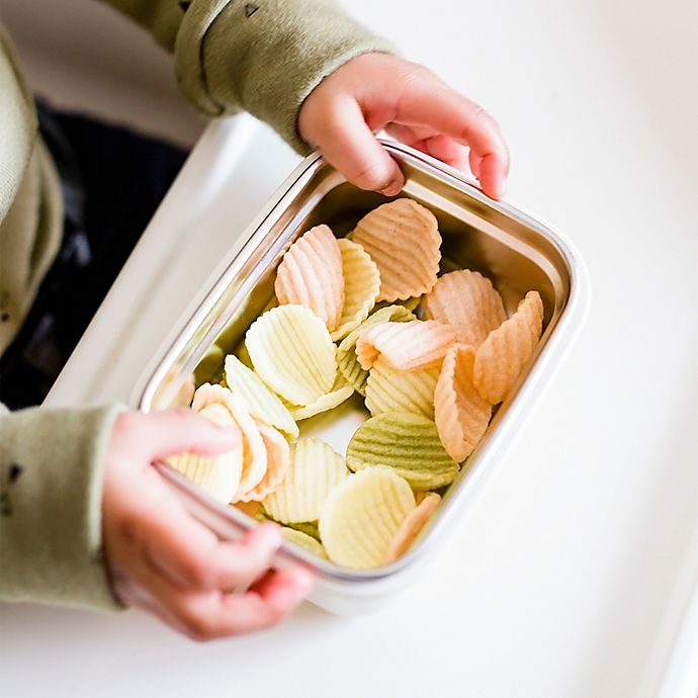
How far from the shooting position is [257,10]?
52 centimetres

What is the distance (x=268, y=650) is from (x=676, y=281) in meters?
0.33

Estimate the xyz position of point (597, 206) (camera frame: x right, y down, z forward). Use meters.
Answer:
(0.16, -0.09, 0.57)

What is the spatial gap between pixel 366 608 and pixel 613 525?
0.15 meters

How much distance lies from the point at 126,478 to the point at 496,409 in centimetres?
20

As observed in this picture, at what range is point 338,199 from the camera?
1.69 ft

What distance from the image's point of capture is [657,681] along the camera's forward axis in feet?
1.46

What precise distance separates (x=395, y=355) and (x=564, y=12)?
32 cm

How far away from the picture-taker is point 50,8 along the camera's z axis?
756 mm

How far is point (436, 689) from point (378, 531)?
88mm

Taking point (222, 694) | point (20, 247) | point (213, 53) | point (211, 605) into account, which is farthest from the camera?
point (20, 247)

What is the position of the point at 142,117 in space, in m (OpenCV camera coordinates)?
(-0.19, -0.22, 0.83)

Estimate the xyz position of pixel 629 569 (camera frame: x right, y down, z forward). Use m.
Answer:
(0.15, 0.12, 0.47)

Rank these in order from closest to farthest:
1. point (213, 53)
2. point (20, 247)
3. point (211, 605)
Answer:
1. point (211, 605)
2. point (213, 53)
3. point (20, 247)

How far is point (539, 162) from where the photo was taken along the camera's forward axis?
0.58 m

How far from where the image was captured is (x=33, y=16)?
0.77m

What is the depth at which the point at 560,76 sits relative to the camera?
2.01 feet

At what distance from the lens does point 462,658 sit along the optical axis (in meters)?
0.45

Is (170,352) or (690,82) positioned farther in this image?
(690,82)

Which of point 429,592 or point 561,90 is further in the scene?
point 561,90

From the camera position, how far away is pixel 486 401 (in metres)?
0.47

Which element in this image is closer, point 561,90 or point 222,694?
point 222,694

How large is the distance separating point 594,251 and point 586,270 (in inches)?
4.1
